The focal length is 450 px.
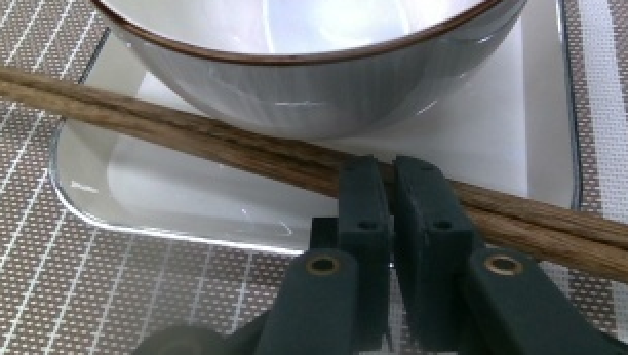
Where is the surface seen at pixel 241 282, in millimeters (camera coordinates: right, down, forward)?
(-21, 30, 131)

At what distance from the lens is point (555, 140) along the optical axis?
12.4 cm

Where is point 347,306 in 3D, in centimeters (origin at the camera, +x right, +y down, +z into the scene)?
(0.5, 1.7, 6.1)

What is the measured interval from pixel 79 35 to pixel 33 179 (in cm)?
6.4

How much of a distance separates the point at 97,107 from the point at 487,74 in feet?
0.42

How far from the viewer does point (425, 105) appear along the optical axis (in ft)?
0.34

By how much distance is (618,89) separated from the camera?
14.3cm

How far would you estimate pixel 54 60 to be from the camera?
17.9 cm

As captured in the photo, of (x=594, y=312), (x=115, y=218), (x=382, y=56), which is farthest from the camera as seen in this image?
(x=115, y=218)

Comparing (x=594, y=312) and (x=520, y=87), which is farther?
(x=520, y=87)

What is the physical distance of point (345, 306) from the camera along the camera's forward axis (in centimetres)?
6.1

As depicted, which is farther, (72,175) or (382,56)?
(72,175)

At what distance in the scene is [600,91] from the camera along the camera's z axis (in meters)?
0.14

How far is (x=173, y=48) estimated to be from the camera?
8.1 cm

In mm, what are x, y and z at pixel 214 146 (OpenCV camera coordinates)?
(-29, -9, 133)

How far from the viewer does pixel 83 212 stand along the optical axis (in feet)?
0.42

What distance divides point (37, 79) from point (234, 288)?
0.314 feet

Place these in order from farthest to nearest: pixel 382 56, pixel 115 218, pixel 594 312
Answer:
pixel 115 218 > pixel 594 312 > pixel 382 56

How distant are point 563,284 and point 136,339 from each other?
0.12m

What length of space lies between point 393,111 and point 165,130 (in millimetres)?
73

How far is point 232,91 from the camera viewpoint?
0.09 metres

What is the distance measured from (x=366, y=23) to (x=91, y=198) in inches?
3.82
